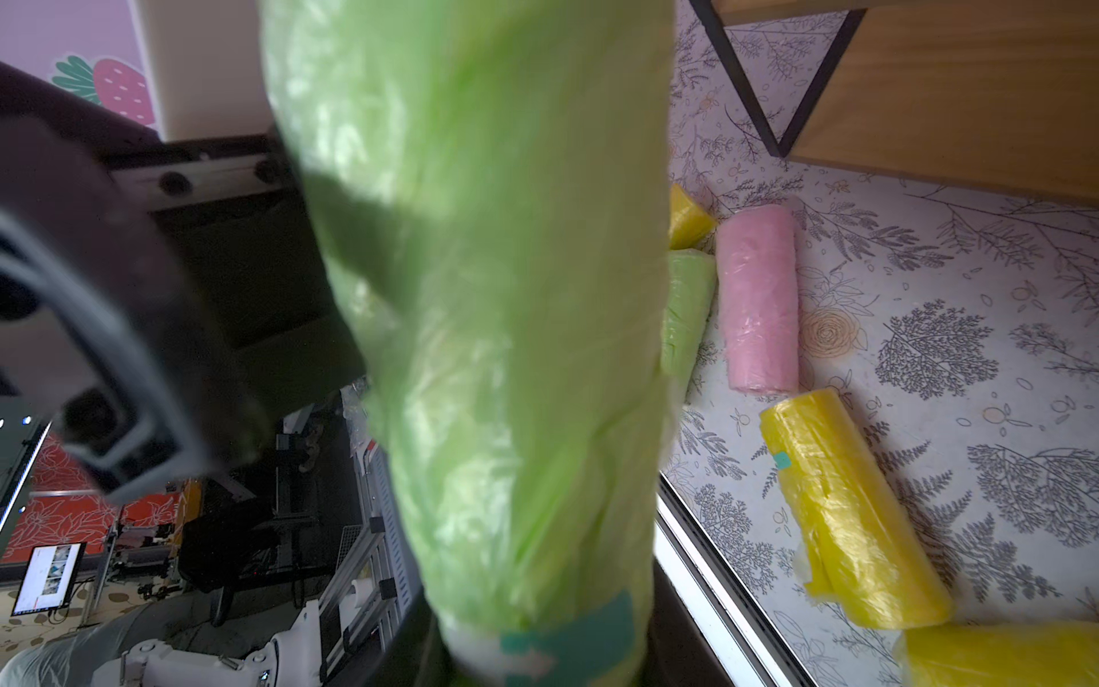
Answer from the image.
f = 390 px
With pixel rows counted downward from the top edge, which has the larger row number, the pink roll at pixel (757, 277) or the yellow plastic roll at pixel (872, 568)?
the yellow plastic roll
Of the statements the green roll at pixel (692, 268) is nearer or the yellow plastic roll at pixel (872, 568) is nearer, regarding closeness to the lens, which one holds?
the yellow plastic roll is nearer
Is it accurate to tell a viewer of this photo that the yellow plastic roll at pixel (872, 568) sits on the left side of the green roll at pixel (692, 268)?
no
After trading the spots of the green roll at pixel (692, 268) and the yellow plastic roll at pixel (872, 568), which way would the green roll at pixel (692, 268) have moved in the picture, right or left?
right
